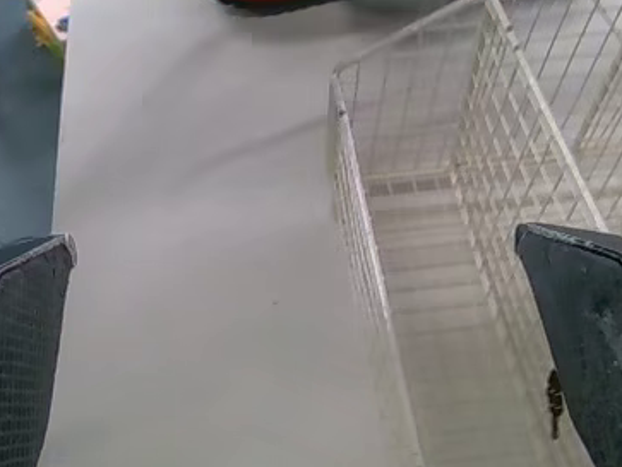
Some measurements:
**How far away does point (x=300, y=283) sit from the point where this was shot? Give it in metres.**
About 0.358 m.

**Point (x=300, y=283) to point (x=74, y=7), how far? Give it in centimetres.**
Just about 29.0 cm.

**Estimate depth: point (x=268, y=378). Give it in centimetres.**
32.8 cm, roughly.

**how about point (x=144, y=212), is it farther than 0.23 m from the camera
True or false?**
true

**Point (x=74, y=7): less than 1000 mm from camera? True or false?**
true

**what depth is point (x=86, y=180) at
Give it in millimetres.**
398 mm or so.

